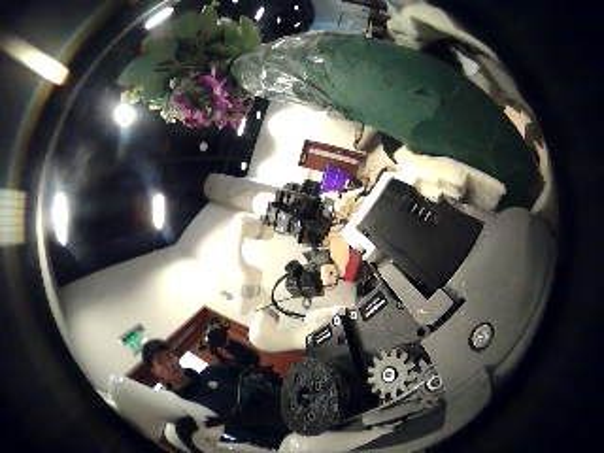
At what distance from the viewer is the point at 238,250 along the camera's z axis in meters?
0.370

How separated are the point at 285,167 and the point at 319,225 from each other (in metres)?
4.160

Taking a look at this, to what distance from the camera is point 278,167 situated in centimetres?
406.7

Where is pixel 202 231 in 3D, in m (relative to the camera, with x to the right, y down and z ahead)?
(-1.832, 0.162, 2.454)

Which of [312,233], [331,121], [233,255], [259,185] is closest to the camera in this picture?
[312,233]

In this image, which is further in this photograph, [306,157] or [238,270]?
[306,157]

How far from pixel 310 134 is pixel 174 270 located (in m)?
4.548

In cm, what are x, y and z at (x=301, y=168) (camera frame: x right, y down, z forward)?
(9.2, -156.2, 400.5)

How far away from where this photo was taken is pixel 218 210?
288.4 cm

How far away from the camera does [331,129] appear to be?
3.697 meters

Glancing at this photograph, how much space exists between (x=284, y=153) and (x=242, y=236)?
417.0 centimetres

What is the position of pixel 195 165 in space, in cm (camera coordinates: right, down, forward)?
(-214.7, -120.9, 247.0)

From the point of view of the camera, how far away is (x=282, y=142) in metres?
3.934

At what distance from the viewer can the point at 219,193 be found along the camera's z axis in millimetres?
2704

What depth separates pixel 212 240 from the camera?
2.334m

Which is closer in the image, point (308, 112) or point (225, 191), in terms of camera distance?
point (225, 191)

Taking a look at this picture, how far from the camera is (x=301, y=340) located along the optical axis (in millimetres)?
383

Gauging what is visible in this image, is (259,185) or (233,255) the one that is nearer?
(233,255)

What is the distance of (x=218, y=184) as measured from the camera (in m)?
2.694

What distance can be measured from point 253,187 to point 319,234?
2563 mm

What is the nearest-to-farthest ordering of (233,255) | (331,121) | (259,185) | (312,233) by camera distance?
(312,233), (233,255), (259,185), (331,121)

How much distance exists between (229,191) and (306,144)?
263.0 centimetres

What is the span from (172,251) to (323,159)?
13.966ft
